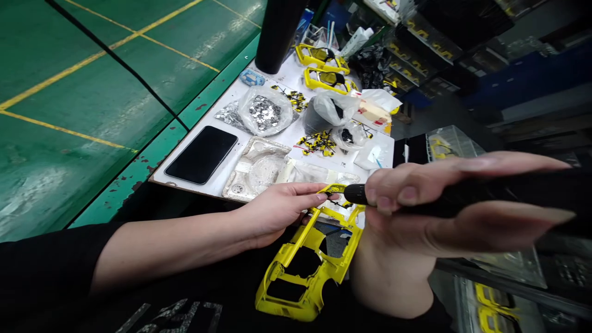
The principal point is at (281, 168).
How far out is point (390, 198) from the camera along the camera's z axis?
0.12m

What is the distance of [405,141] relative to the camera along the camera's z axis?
0.78 m

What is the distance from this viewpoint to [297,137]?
1.336 feet

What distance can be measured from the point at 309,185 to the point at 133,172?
0.32 meters

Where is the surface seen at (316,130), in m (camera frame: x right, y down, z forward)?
(0.099, -0.142, 0.413)

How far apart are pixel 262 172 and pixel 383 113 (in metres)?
0.50

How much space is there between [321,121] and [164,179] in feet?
1.32

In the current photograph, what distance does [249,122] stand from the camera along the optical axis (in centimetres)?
33.9

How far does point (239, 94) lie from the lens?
37.5cm

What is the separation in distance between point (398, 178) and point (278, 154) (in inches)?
9.01

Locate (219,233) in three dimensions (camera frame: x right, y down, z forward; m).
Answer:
(-0.070, 0.098, 0.164)

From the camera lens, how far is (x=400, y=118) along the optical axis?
201.1 centimetres

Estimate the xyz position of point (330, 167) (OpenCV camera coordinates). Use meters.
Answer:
(0.140, -0.003, 0.412)

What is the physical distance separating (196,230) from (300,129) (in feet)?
1.24

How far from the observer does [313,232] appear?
26.0 centimetres

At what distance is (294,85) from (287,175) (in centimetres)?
41.6

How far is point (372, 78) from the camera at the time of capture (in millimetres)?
570

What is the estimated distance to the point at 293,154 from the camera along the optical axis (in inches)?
15.10
